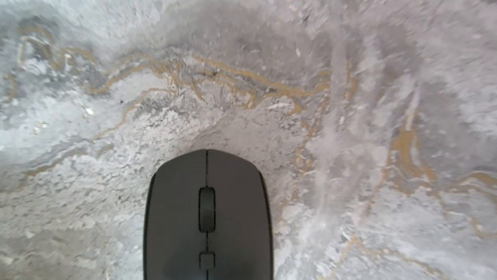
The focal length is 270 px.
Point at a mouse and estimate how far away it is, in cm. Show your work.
Position in the image: (209, 251)
Opposite edges: (143, 258), (272, 256)
Span in pixels = sqrt((272 - 143)^2 + (258 - 256)^2) = 129 px
Real span: about 5.7 cm
Distance = focal length * real span / span in pixels = 270 * 5.7 / 129 = 11.9 cm
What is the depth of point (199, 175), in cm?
11.7
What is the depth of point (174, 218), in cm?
11.7
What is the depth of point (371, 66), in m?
0.127
